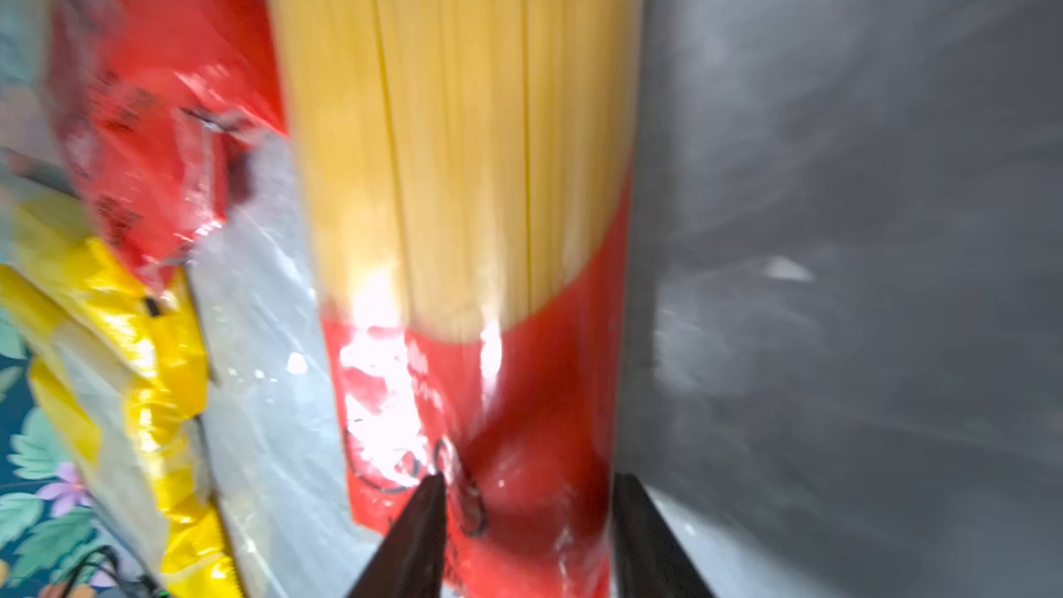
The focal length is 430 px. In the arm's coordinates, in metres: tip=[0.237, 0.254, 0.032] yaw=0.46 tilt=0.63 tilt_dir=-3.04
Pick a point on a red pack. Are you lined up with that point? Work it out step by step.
Red pack: pixel (163, 84)
Spot straight below the gripper: (520, 494)
Offset right in the picture ≈ -0.098 m
Offset up in the picture ≈ 0.084 m
Picture right, in the arm's axes = (cos(yaw), sin(yaw)) = (cos(0.46), sin(0.46)) = (0.896, 0.444)
Picture up, in the arm's axes = (-sin(yaw), cos(yaw)) = (-0.444, 0.896)
Move = offset right × picture right + offset up × picture up = -0.098 × (0.896, 0.444) + 0.084 × (-0.444, 0.896) = (-0.125, 0.032) m
Target = tip + move = (0.237, 0.254) + (-0.125, 0.032) = (0.112, 0.286) m
Length of the move = √((-0.125)² + 0.032²) = 0.129 m
Lined up (within 0.02 m)? 0.129 ≥ 0.02, so no
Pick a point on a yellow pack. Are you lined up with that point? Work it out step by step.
Yellow pack: pixel (130, 434)
Spot straight below the gripper: (520, 494)
Offset right in the picture ≈ -0.250 m
Offset up in the picture ≈ -0.078 m (as if seen from straight overhead; perspective puts the point's pixel above the landing spot)
Picture right, in the arm's axes = (cos(yaw), sin(yaw)) = (cos(0.46), sin(0.46)) = (0.896, 0.444)
Picture up, in the arm's axes = (-sin(yaw), cos(yaw)) = (-0.444, 0.896)
Move = offset right × picture right + offset up × picture up = -0.250 × (0.896, 0.444) + (-0.078) × (-0.444, 0.896) = (-0.189, -0.181) m
Target = tip + move = (0.237, 0.254) + (-0.189, -0.181) = (0.048, 0.073) m
Length of the move = √((-0.189)² + (-0.181)²) = 0.262 m
Lined up (within 0.02 m)? 0.262 ≥ 0.02, so no
